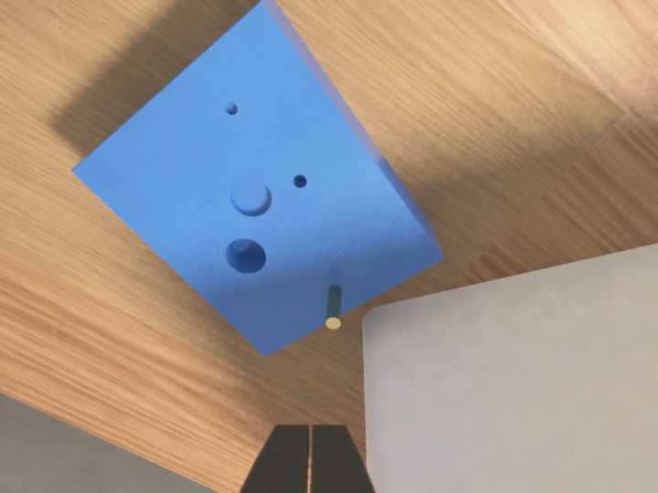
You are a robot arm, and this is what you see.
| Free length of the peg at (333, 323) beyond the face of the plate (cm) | 3 cm |
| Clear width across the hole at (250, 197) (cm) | 2 cm |
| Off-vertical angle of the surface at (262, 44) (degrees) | 90 deg |
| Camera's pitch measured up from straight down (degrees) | 30 deg |
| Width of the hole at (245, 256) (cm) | 2 cm |
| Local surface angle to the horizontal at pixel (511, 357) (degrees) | 90 deg |
